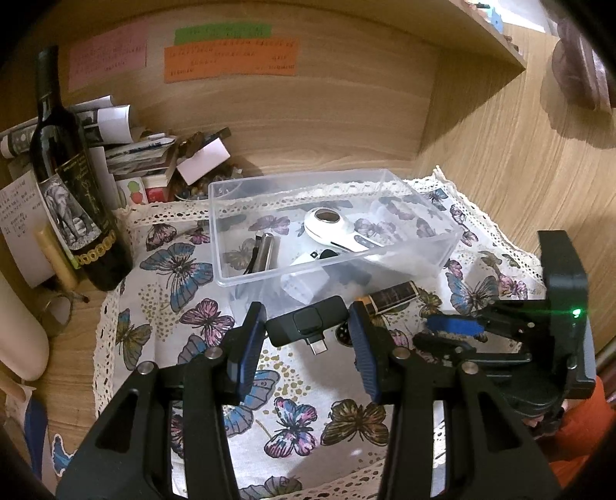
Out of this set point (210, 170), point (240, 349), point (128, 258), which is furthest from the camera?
point (210, 170)

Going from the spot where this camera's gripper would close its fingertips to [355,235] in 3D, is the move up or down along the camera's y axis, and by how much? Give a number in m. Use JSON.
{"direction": "up", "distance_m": 0.051}

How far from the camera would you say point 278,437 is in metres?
0.133

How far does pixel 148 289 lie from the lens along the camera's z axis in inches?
8.41

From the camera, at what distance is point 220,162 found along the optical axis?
0.294 metres

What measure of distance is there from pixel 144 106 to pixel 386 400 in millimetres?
423

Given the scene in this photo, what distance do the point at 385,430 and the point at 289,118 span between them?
0.436 meters

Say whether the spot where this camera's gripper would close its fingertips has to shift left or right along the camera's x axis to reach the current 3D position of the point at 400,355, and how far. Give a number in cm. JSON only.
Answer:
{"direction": "right", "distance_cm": 3.3}

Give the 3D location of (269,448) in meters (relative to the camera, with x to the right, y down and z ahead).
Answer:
(-0.028, 0.146, 0.125)

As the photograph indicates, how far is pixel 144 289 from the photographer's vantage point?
0.212 m

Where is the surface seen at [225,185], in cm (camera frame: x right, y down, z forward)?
(-9.9, -7.7, 26.7)

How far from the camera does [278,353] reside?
0.616 ft

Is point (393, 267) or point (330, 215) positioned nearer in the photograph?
point (393, 267)

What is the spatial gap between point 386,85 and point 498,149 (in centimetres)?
24.5

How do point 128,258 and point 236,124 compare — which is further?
point 236,124

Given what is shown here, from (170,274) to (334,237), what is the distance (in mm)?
195

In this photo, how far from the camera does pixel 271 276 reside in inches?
6.40

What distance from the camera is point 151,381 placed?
0.056 meters

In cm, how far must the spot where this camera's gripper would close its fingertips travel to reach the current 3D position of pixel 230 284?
5.7

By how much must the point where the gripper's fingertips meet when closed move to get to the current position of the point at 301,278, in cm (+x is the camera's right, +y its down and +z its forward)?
(-0.5, -1.2, 4.8)

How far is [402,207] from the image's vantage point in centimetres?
31.5

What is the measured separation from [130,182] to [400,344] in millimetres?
349

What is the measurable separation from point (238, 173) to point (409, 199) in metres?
0.250

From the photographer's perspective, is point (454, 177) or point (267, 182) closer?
point (267, 182)

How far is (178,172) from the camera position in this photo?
0.928 ft

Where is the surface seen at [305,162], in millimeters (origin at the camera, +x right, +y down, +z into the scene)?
(-4, -161, 425)

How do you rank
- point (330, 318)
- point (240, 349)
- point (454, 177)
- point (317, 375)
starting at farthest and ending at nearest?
point (454, 177) → point (317, 375) → point (330, 318) → point (240, 349)
